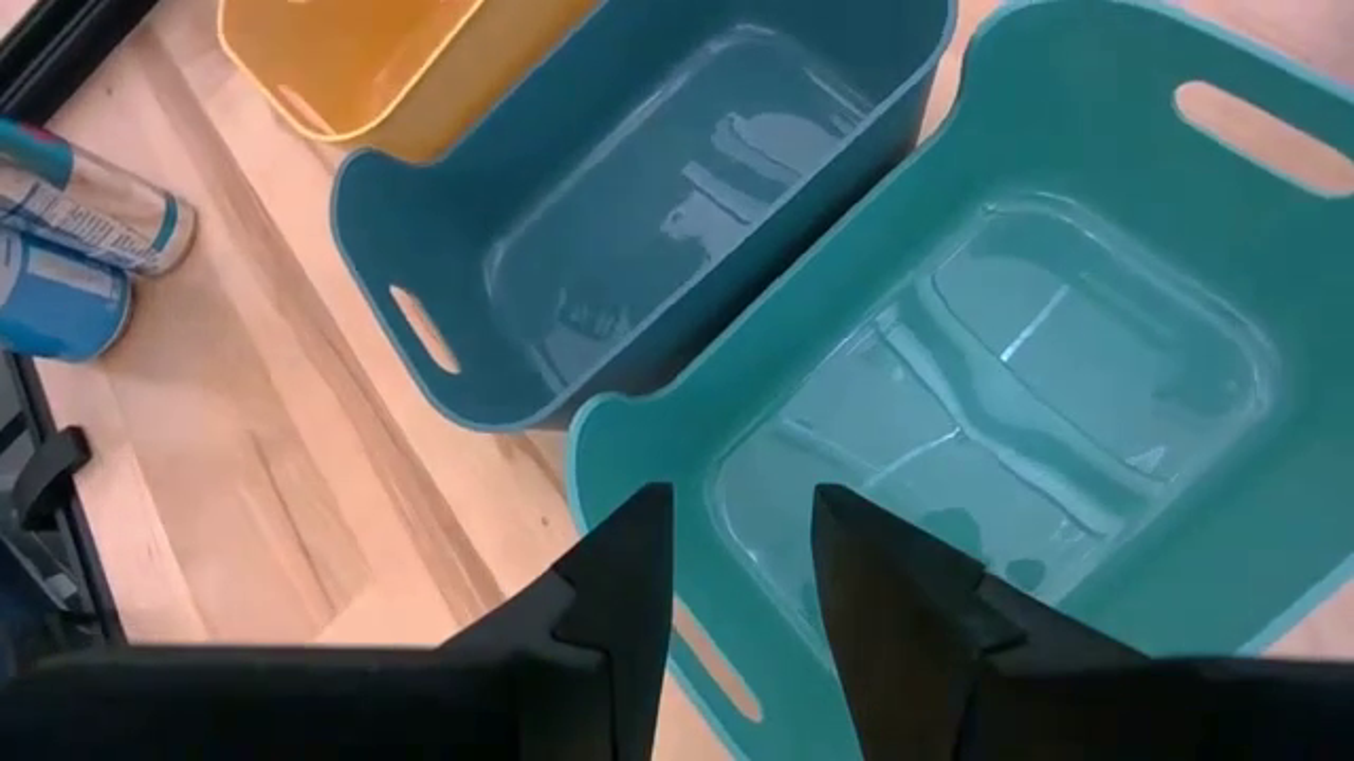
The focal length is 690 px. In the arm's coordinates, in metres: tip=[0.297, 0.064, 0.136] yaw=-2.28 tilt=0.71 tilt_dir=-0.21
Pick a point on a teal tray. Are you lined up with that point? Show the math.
Teal tray: pixel (1046, 356)
Going straight down, the gripper lands at: (867, 534)
Error right in the picture ≈ 0.063 m
Error up in the picture ≈ 0.059 m
Picture right, in the arm's axes = (cos(yaw), sin(yaw)) = (cos(-2.28), sin(-2.28)) = (-0.651, -0.759)
Picture up, in the arm's axes = (-sin(yaw), cos(yaw)) = (0.759, -0.651)
Move = error right × picture right + error up × picture up = 0.063 × (-0.651, -0.759) + 0.059 × (0.759, -0.651) = (0.004, -0.086) m
Target = tip + move = (0.297, 0.064) + (0.004, -0.086) = (0.301, -0.022) m
Length of the move = √(0.004² + (-0.086)²) = 0.086 m
Lined up (within 0.02 m)? 0.086 ≥ 0.02, so no
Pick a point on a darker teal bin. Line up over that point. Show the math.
Darker teal bin: pixel (711, 117)
Going straight down, the gripper lands at: (867, 534)
Error right in the picture ≈ -0.055 m
Error up in the picture ≈ 0.179 m
Picture right, in the arm's axes = (cos(yaw), sin(yaw)) = (cos(-2.28), sin(-2.28)) = (-0.651, -0.759)
Picture up, in the arm's axes = (-sin(yaw), cos(yaw)) = (0.759, -0.651)
Move = error right × picture right + error up × picture up = -0.055 × (-0.651, -0.759) + 0.179 × (0.759, -0.651) = (0.172, -0.075) m
Target = tip + move = (0.297, 0.064) + (0.172, -0.075) = (0.469, -0.011) m
Length of the move = √(0.172² + (-0.075)²) = 0.188 m
Lined up before the move (within 0.02 m)? 0.188 ≥ 0.02, so no
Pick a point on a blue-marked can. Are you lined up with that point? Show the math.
Blue-marked can: pixel (64, 292)
Going straight down, the gripper lands at: (867, 534)
Error right in the picture ≈ -0.406 m
Error up in the picture ≈ 0.128 m
Picture right, in the arm's axes = (cos(yaw), sin(yaw)) = (cos(-2.28), sin(-2.28)) = (-0.651, -0.759)
Picture up, in the arm's axes = (-sin(yaw), cos(yaw)) = (0.759, -0.651)
Move = error right × picture right + error up × picture up = -0.406 × (-0.651, -0.759) + 0.128 × (0.759, -0.651) = (0.361, 0.225) m
Target = tip + move = (0.297, 0.064) + (0.361, 0.225) = (0.658, 0.289) m
Length of the move = √(0.361² + 0.225²) = 0.425 m
Lined up (within 0.02 m)? 0.425 ≥ 0.02, so no
